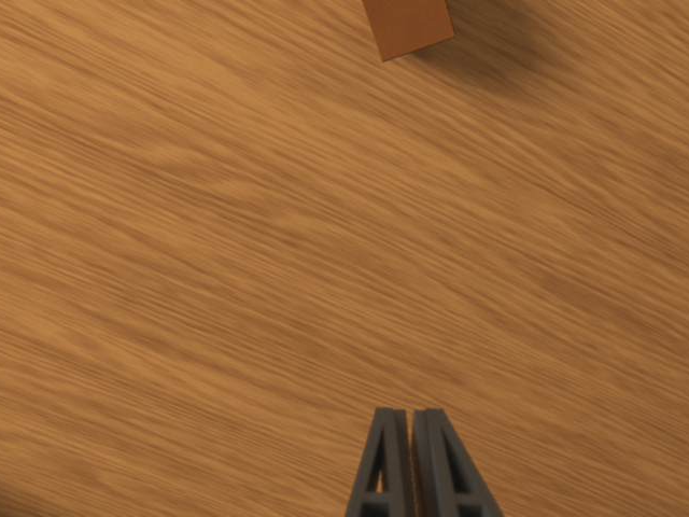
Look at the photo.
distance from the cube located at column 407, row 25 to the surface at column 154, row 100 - 135 mm.
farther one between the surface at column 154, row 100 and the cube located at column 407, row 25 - The surface at column 154, row 100.
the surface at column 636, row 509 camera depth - 535 mm.
